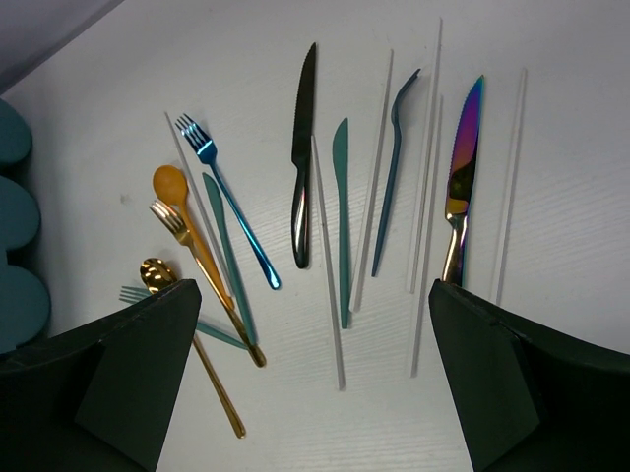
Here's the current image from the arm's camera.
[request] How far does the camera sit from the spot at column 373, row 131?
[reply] about 34.1 centimetres
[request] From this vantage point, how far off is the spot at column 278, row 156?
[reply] about 38.0 centimetres
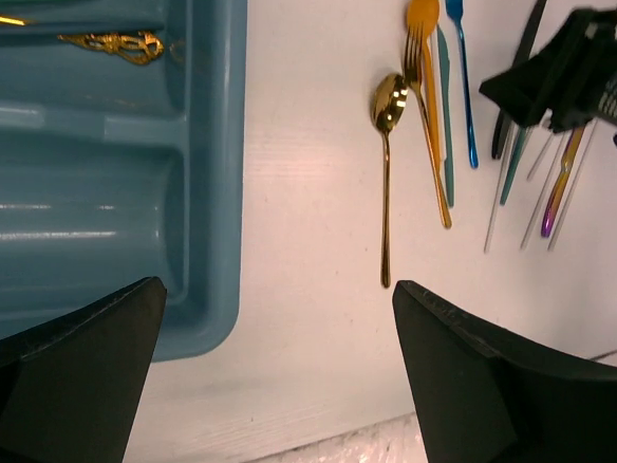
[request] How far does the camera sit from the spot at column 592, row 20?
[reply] about 32.1 centimetres
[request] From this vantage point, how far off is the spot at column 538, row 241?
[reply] about 54.6 centimetres
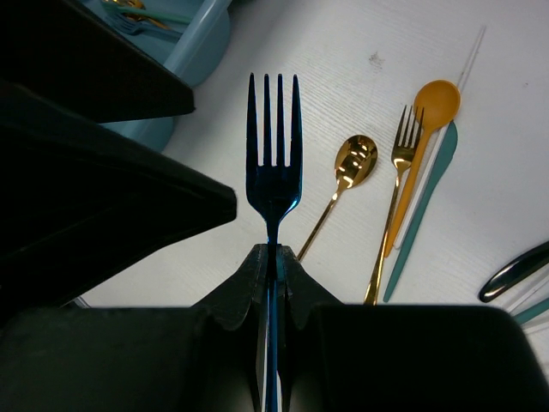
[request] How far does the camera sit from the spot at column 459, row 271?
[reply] about 31.2 centimetres
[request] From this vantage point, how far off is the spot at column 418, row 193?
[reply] about 32.7 centimetres
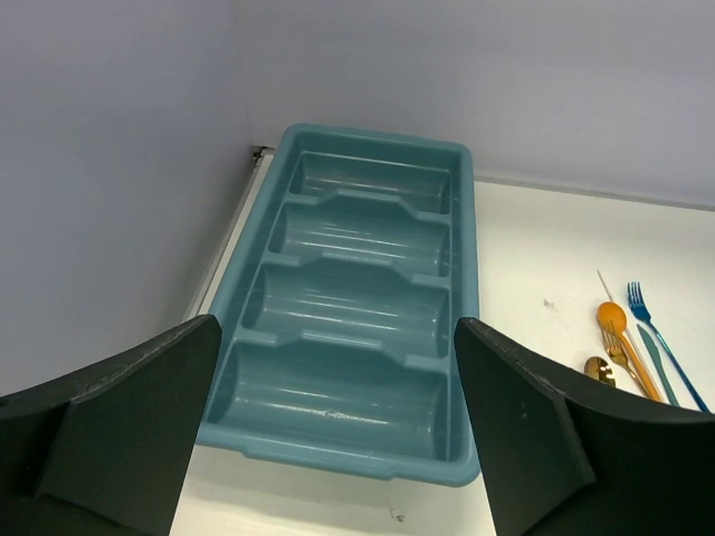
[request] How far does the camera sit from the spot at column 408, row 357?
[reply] about 49.4 centimetres
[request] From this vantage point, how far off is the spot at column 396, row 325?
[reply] about 57.3 centimetres
